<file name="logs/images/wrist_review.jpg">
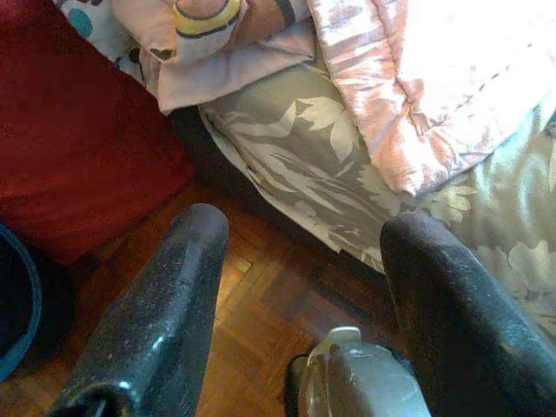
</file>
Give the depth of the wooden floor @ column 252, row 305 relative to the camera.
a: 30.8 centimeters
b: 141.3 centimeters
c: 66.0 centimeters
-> c
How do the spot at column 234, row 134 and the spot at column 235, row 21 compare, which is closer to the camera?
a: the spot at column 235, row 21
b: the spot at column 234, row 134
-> a
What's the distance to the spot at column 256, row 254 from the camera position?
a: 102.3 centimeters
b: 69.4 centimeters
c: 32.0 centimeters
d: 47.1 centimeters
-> b
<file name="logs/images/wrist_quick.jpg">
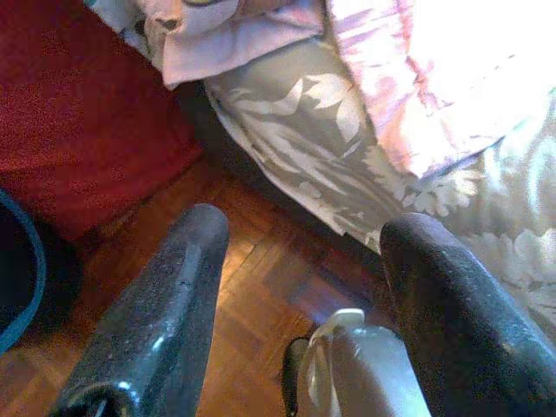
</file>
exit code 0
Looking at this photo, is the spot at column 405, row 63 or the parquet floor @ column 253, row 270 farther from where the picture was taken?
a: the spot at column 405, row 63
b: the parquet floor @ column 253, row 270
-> b
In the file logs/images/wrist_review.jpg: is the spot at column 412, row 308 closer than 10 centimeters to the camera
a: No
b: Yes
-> b
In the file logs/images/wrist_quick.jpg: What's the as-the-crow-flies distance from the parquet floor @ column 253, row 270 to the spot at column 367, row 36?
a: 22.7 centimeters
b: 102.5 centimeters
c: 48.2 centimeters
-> c
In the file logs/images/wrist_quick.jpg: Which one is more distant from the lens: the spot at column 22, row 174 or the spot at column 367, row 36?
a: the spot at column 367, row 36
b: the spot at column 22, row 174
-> b
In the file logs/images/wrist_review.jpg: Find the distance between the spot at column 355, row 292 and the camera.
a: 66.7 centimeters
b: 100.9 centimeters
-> a
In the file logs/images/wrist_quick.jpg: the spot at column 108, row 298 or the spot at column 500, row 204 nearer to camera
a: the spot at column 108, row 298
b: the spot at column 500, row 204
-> b
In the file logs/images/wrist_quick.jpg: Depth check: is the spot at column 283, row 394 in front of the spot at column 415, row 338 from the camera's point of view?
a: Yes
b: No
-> b
